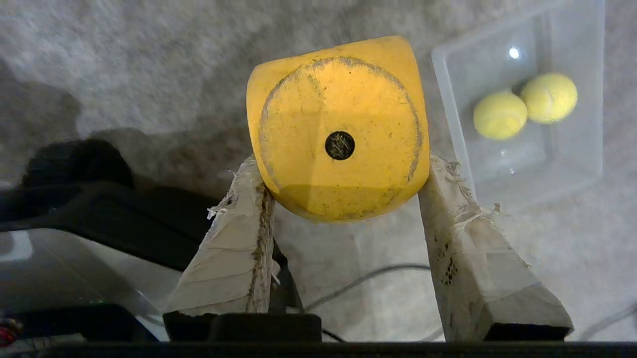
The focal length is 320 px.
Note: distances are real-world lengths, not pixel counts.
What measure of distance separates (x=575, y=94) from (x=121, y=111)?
62.7 cm

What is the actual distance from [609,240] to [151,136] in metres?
0.85

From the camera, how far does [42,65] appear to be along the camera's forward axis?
17.12 inches

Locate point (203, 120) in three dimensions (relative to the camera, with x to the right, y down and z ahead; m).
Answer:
(-0.174, -0.089, 0.476)

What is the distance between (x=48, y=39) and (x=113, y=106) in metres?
0.11

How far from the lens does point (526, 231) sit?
59.6 cm

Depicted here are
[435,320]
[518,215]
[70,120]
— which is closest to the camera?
[70,120]

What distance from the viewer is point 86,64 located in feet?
1.43

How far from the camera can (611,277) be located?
668mm

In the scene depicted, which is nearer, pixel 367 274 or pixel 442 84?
pixel 442 84

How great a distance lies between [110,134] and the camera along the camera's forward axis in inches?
19.00

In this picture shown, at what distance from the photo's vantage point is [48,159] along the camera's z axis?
0.41 metres

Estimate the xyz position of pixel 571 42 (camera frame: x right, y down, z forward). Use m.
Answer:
(0.322, -0.178, 0.408)

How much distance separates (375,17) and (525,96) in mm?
236

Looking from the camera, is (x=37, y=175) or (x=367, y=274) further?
(x=367, y=274)

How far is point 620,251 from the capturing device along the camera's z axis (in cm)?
63.3

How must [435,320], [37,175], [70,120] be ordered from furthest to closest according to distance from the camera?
[435,320] → [70,120] → [37,175]

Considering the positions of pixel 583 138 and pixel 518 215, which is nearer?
pixel 583 138

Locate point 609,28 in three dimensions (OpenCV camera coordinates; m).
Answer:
(0.397, -0.209, 0.437)

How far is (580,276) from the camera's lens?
26.04 inches

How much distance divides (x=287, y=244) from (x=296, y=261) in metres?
0.04

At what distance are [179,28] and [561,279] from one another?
2.742 feet

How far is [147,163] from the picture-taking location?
0.51 metres
